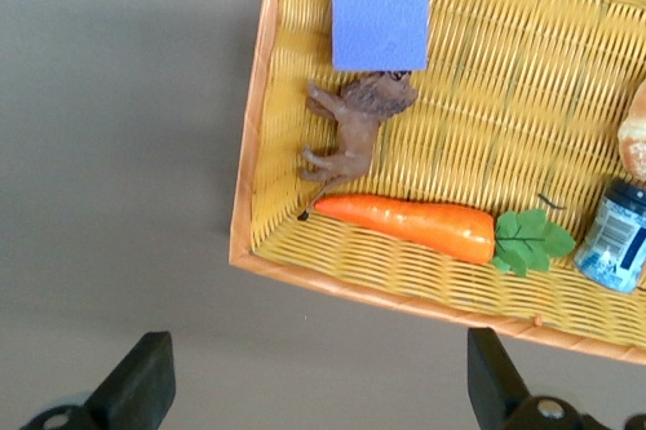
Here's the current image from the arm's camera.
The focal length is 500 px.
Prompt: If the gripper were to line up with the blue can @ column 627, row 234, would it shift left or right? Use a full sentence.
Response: Relative to the end effector, the blue can @ column 627, row 234 falls on the right.

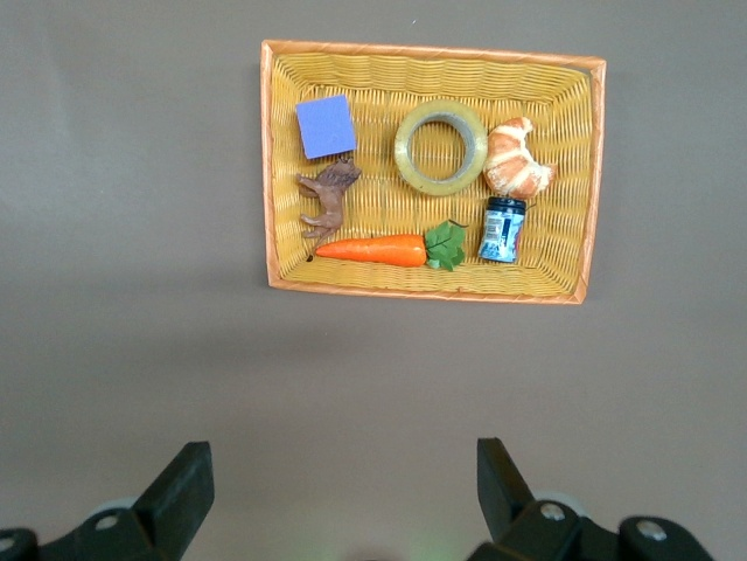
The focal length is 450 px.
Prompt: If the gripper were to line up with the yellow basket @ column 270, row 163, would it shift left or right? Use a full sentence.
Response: Relative to the end effector, the yellow basket @ column 270, row 163 falls on the left.

